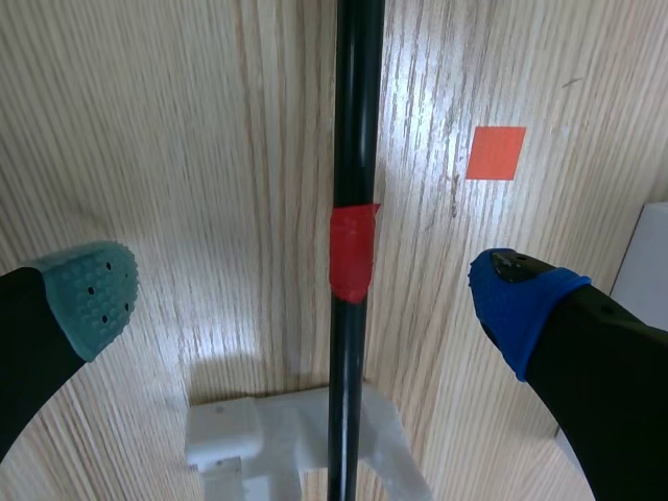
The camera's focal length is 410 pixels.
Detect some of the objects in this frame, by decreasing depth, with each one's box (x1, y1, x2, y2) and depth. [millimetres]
white plastic bracket: [185, 385, 432, 501], 149 mm
orange square sticker: [467, 126, 526, 181], 140 mm
black rod: [328, 0, 384, 501], 95 mm

